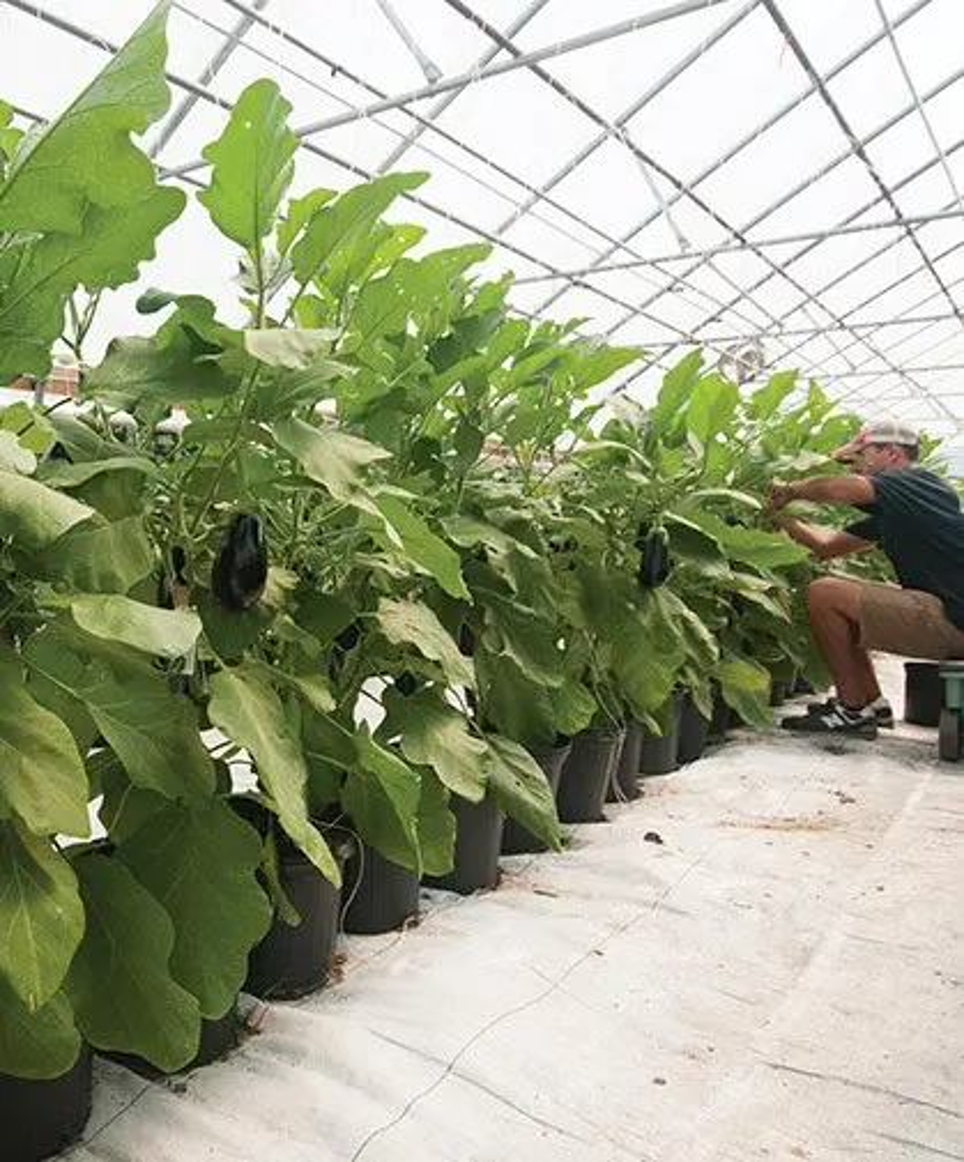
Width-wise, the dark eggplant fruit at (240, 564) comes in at 8 centimeters.
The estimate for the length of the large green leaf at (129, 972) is 33 centimeters.
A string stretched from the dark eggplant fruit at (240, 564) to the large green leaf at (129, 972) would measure 63 centimeters.
